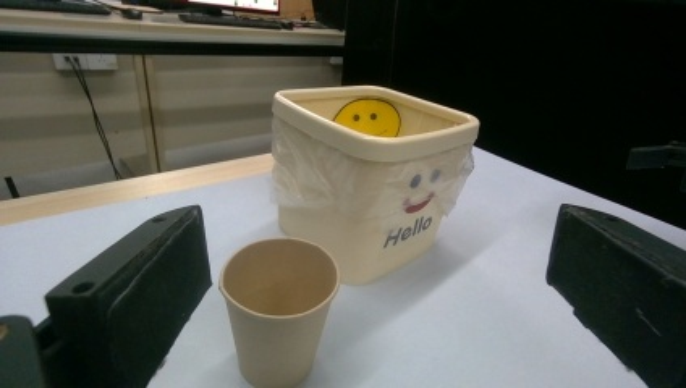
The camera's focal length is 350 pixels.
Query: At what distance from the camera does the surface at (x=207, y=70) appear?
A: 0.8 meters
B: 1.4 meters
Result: B
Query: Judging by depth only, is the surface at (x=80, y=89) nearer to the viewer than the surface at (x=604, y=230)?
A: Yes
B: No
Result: B
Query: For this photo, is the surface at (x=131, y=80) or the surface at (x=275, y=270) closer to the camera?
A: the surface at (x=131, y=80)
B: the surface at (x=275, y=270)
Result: B
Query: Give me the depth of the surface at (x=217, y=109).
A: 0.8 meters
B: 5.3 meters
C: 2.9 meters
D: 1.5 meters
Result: D
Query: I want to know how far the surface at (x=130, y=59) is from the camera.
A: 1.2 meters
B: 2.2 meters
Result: A
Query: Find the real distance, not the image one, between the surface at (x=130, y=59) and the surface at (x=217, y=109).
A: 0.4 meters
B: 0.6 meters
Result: A
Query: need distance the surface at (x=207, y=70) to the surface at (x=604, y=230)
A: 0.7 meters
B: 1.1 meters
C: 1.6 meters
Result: C
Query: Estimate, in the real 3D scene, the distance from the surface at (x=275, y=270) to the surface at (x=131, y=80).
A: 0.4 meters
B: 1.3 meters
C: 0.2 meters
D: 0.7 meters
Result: B
